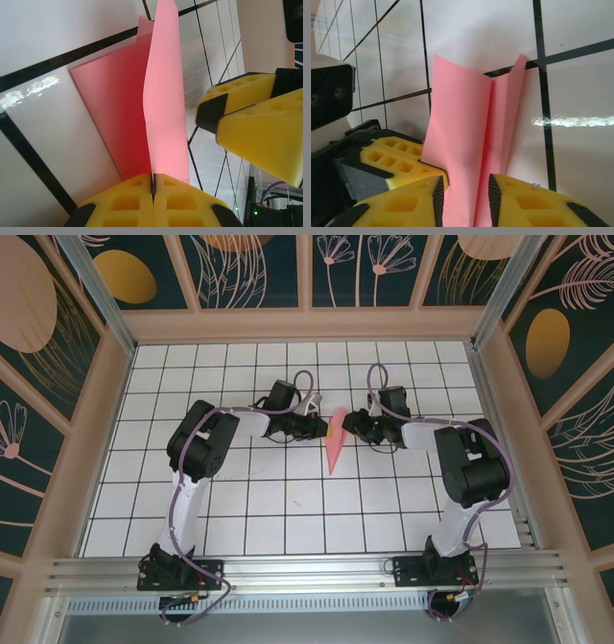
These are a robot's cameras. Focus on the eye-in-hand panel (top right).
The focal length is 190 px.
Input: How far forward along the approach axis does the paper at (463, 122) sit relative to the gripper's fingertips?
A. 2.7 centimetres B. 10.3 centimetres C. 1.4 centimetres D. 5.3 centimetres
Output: A
